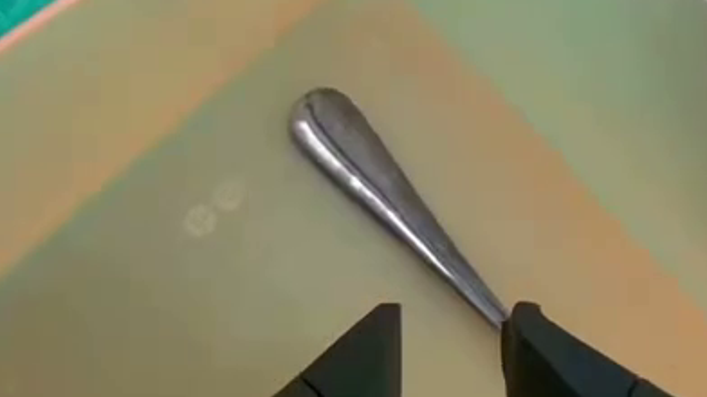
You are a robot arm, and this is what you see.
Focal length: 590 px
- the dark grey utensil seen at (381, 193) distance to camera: 0.18 meters
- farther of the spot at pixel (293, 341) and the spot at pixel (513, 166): The spot at pixel (513, 166)
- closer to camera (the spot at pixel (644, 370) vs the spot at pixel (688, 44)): The spot at pixel (688, 44)
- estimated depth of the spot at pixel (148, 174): 0.16 meters
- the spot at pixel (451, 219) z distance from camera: 0.19 meters
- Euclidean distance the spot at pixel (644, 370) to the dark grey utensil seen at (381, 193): 0.11 meters
